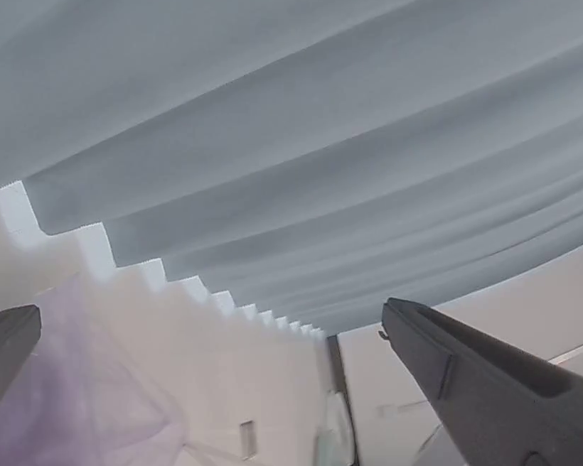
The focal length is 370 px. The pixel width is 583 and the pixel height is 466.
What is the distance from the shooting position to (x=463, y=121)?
0.564 metres

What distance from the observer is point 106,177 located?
492 millimetres

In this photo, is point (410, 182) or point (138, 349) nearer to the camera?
point (410, 182)

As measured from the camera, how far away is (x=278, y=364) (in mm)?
1665

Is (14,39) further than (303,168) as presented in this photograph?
No

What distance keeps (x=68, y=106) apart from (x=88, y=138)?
4.3 cm

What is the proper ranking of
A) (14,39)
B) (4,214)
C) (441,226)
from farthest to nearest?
(441,226)
(4,214)
(14,39)

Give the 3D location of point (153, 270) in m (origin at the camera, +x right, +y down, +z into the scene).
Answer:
(-0.349, 0.107, 0.925)

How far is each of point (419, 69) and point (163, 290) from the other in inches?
31.83

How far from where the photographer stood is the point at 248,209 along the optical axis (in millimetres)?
655

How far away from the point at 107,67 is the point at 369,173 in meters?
0.438

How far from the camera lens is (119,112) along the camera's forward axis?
32.6 centimetres

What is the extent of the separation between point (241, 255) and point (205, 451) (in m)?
0.547

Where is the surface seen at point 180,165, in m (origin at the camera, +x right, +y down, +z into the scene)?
(-0.147, -0.088, 0.477)

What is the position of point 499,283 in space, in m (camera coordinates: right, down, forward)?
(1.356, 0.380, 2.392)

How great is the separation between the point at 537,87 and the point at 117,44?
622 millimetres

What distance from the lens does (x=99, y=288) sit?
715 mm

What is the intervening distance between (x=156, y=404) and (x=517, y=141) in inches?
33.77

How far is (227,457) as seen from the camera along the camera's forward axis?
1.034 meters

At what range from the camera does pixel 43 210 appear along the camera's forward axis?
0.530 m

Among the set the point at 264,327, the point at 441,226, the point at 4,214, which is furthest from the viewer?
the point at 264,327

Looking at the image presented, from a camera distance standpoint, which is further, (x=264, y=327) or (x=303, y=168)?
(x=264, y=327)

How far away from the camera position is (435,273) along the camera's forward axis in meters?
1.566
